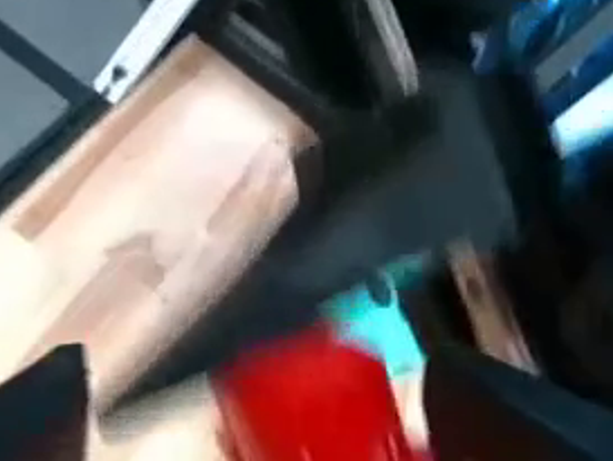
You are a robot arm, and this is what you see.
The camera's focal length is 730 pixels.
which one is more distant the spot at pixel x=259, y=394 or the spot at pixel x=497, y=333
The spot at pixel x=497, y=333.
In the actual world, the spot at pixel x=504, y=324 is how far from the spot at pixel x=19, y=455?
4in.
How much distance lies between the spot at pixel x=418, y=221 and the spot at pixel x=191, y=455, point to point?
12in.
